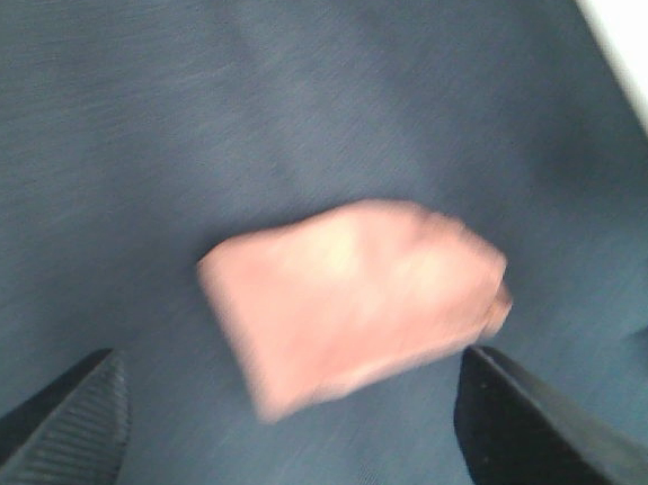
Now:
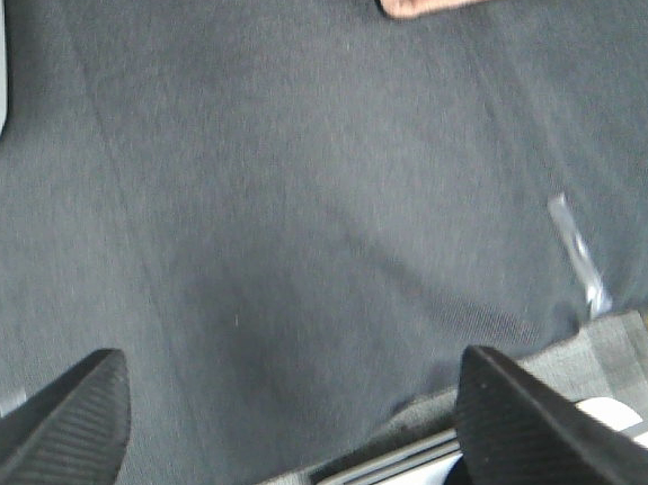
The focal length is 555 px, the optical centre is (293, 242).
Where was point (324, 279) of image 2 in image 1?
out of view
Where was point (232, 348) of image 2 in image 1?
out of view
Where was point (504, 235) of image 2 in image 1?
out of view
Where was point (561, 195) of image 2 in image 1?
out of view
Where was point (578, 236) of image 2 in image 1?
out of view
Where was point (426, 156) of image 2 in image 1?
out of view
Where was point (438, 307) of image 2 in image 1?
out of view
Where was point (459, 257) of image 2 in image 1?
out of view
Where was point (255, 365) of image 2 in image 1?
out of view
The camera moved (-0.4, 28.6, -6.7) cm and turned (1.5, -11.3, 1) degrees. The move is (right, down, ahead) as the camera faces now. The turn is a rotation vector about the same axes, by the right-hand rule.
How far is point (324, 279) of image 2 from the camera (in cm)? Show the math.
Match in image 1: out of view, so can't triangulate
Estimated depth ≈ 38.9 cm
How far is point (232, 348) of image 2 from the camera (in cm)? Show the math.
Match in image 1: out of view, so can't triangulate
Estimated depth ≈ 37.4 cm
